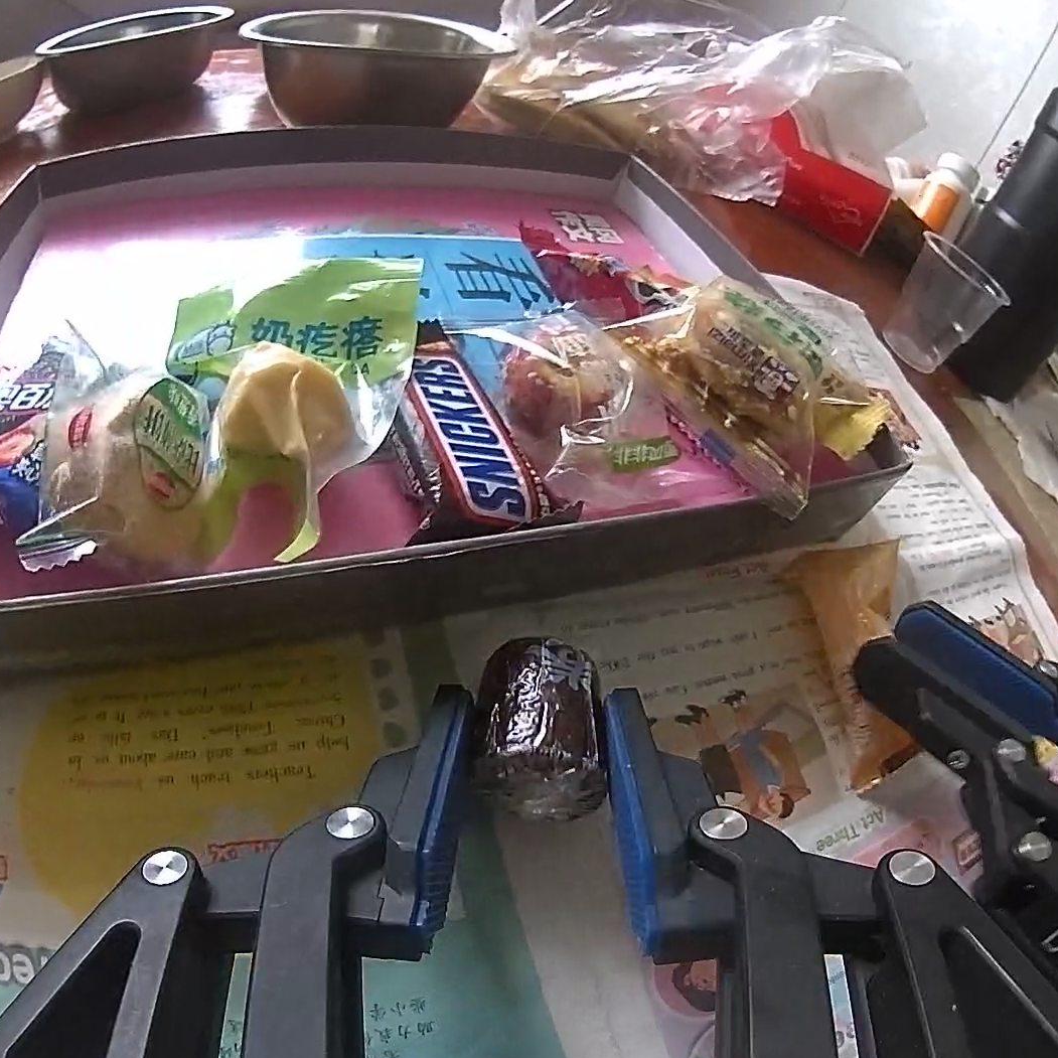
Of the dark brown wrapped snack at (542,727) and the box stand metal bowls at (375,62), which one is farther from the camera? Looks like the box stand metal bowls.
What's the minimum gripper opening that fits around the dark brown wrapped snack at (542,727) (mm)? It's about 23 millimetres across.
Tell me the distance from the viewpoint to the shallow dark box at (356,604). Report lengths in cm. Its depth is about 12.1 centimetres.
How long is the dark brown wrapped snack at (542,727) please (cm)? It's 3.7 centimetres long.
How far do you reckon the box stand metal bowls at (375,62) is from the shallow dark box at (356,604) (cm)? That's roughly 29.1 centimetres.
